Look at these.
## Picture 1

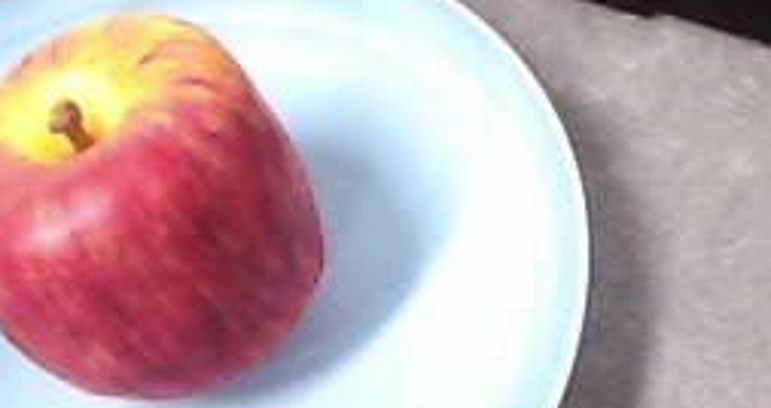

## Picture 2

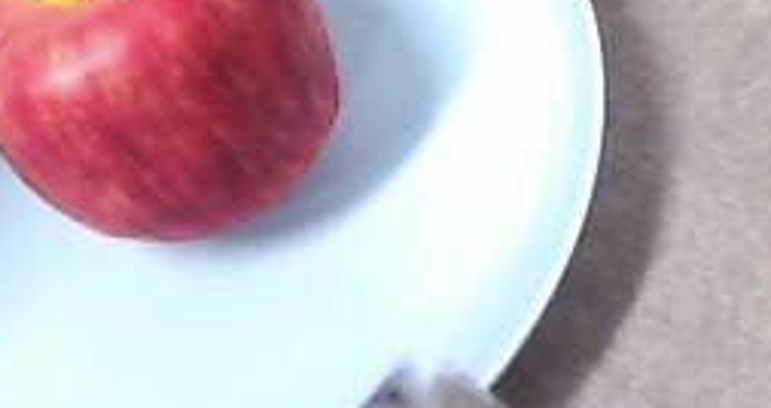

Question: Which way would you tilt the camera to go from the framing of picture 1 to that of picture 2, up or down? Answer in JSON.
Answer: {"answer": "down"}

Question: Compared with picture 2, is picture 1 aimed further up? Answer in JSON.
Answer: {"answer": "yes"}

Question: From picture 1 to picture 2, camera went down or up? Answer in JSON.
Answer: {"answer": "down"}

